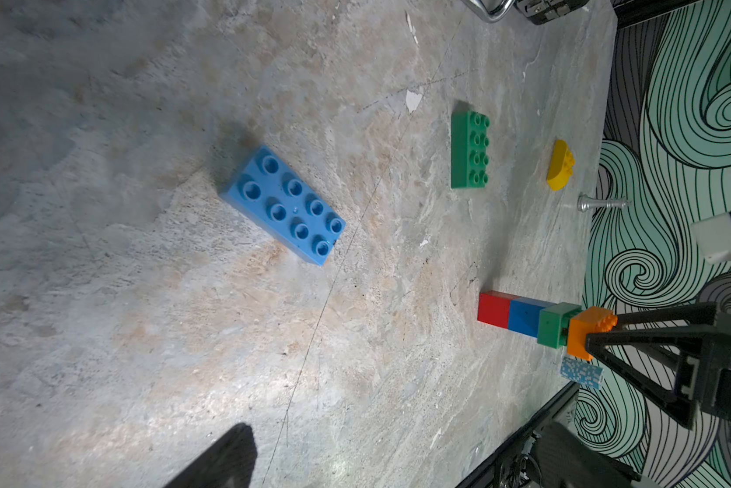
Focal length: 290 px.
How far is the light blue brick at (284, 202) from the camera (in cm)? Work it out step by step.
Real span ≈ 6.3 cm
Opposite edges: (241, 170), (335, 241)
Apparent span = √((335 − 241)² + (241 − 170)²) = 118 px
Distance = focal length × real span / apparent span = 290 × 6.3 / 118 = 15.5 cm
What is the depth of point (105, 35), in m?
0.124
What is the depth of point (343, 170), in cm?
20.8
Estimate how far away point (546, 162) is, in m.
0.441
